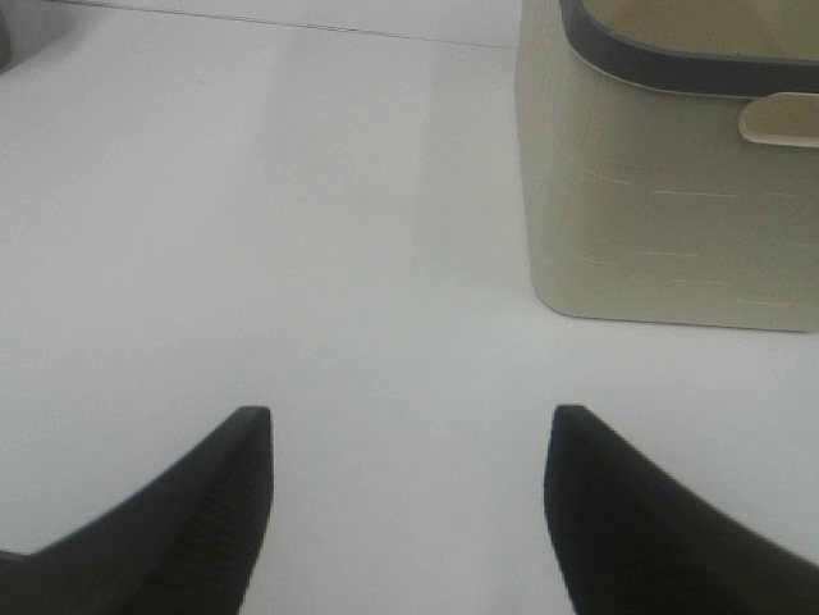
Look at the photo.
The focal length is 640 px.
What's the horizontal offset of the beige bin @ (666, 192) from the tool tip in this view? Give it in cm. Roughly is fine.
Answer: My estimate is 14 cm to the right.
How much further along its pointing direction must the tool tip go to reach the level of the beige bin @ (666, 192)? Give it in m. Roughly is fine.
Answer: 0.24 m along the approach axis.
